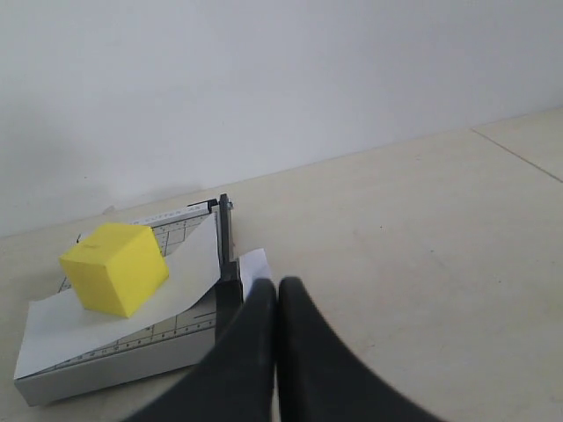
Q1. Can you confirm whether the cube @ x=114, y=270 is narrower than 6.7 centimeters? Reply YES or NO.
A1. NO.

Q2. Does the cube @ x=114, y=270 have to move left or right to be centred horizontally in the picture?
A2. right

Q3. Which 3D move takes the paper @ x=63, y=330 to the cube @ x=114, y=270, stated as camera left/right, up/down and forward/back distances? (in centimeters) Count right and down and forward as positive.
A3. 5, -6, -2

